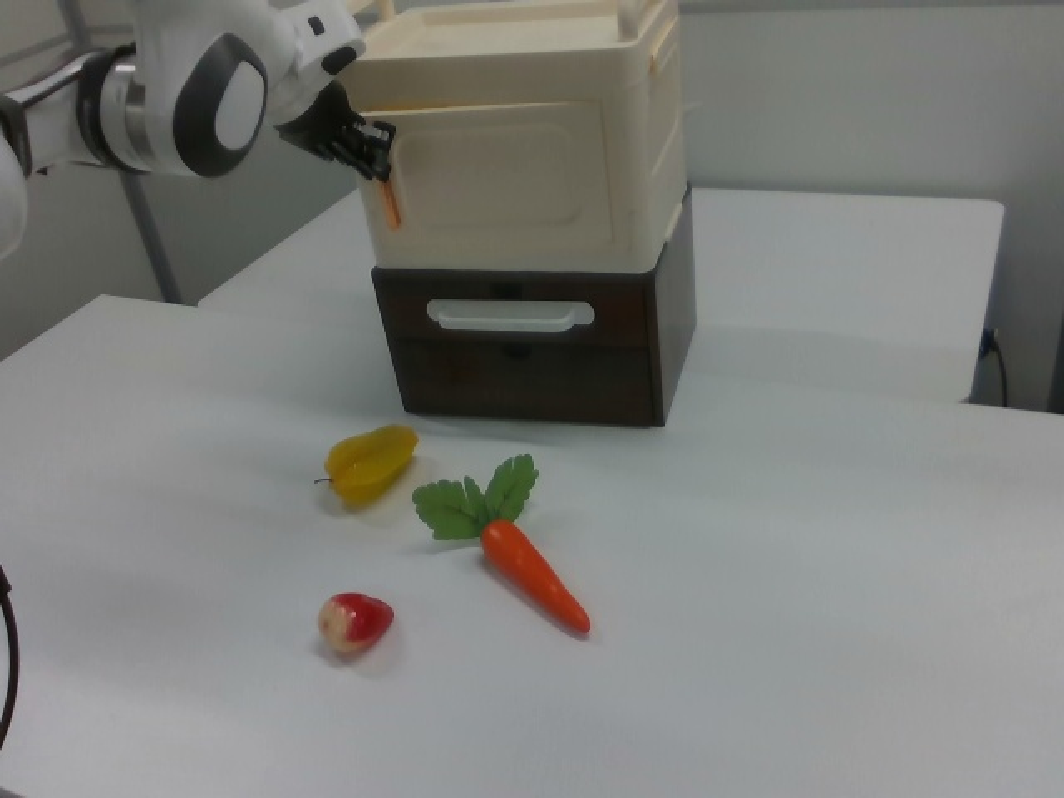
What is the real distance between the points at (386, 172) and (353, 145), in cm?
7.2
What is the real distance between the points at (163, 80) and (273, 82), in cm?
11.5
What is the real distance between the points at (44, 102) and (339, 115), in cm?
26.5
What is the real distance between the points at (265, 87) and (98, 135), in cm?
14.0
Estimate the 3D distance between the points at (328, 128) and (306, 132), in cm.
2.1
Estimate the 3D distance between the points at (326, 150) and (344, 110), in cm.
7.5
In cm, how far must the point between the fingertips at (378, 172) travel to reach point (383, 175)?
1.8
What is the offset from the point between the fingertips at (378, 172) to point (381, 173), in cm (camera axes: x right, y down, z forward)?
0.6, 0.6, -1.8
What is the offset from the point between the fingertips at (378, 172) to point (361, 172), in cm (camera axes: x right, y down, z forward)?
-1.6, 0.4, -1.6
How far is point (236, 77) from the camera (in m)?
0.803
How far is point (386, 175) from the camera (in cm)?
109.0
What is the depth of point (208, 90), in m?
0.789
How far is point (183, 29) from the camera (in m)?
0.780
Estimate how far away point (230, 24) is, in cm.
80.8
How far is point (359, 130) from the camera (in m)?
0.995
